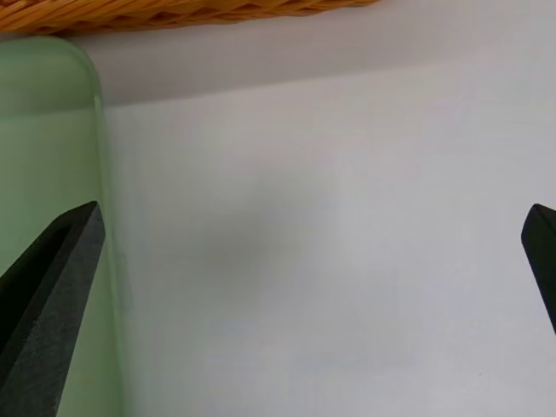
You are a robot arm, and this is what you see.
[request] 60cm — is the point at (214,225) closer than that to the camera? Reply YES or NO.
[reply] YES
[request] 50cm — is the point at (42,46) closer than that to the camera? Reply YES or NO.
[reply] YES
[request] 20cm — is the point at (123,172) closer than that to the camera? Reply YES or NO.
[reply] NO
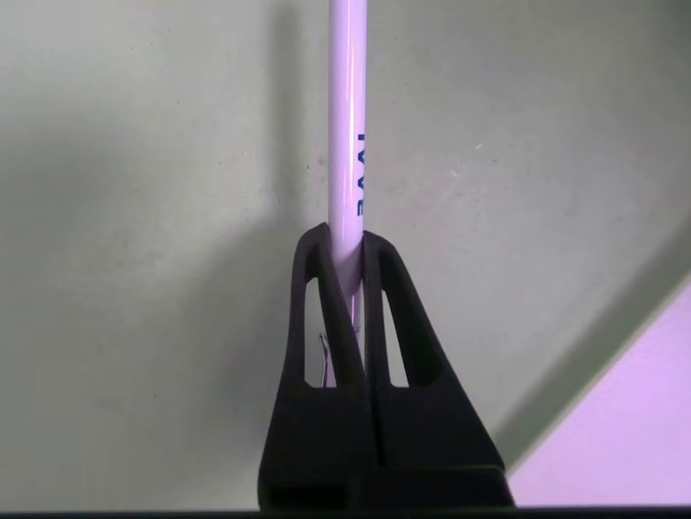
[request] 20cm — is the white pen at (348,129) closer than that to the camera? Reply YES or NO.
[reply] YES
[request] 40cm — is the point at (256,381) closer than that to the camera? Reply YES or NO.
[reply] YES
[request] 3.1cm — is the point at (400,455) closer than that to the camera? Reply YES or NO.
[reply] NO
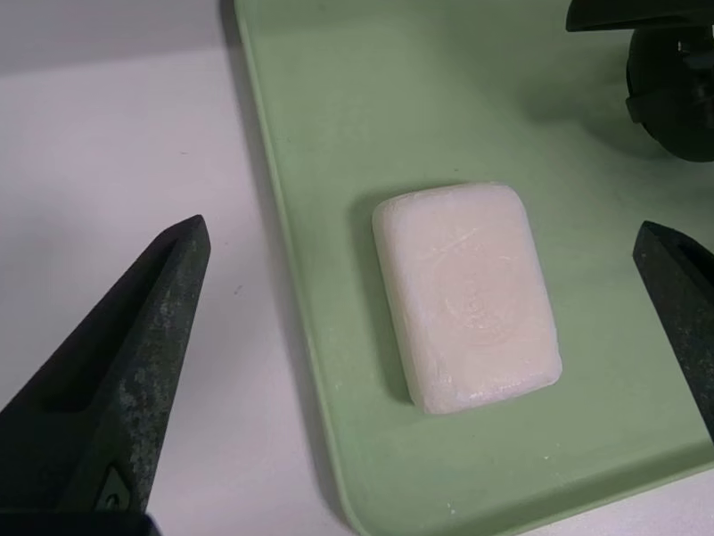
[request] 10cm — is the block at (470,294) closer than that to the camera? Reply YES or NO.
[reply] NO
[request] 16cm — is the point at (465,468) closer than that to the camera? Reply YES or NO.
[reply] NO
[request] 50cm — is the point at (295,93) closer than that to the camera? Reply YES or NO.
[reply] YES
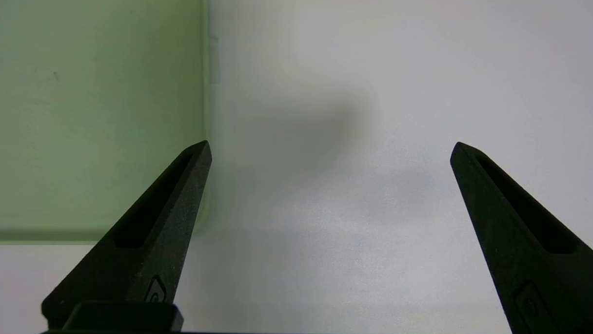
[request] 50cm — is the green tray at (85,111) closer than that to the camera? Reply YES or NO.
[reply] YES
[request] 9.3cm — is the point at (481,146) closer than that to the camera? Reply YES or NO.
[reply] NO
[request] 9cm — is the point at (558,82) closer than that to the camera? Reply YES or NO.
[reply] NO
